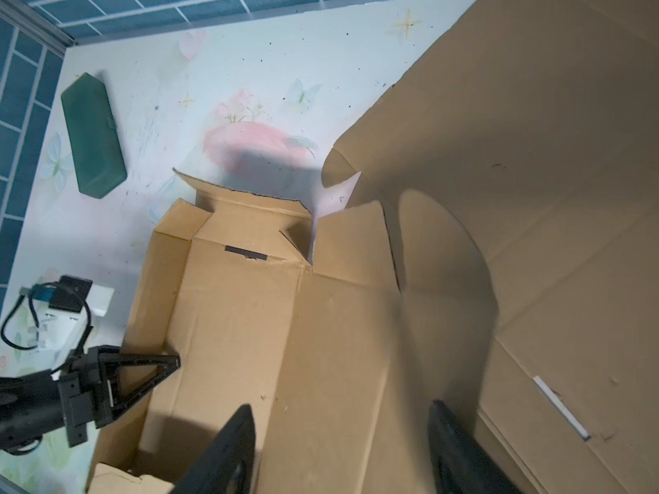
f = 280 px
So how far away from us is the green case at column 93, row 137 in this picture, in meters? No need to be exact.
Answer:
~0.46 meters
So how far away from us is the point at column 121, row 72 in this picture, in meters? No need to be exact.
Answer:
~0.51 meters
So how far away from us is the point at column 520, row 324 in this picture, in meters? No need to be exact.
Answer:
~0.26 meters
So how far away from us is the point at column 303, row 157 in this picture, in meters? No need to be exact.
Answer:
~0.36 meters
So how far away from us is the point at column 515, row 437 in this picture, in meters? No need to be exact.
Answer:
~0.24 meters
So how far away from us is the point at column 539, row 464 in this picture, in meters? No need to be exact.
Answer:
~0.23 meters
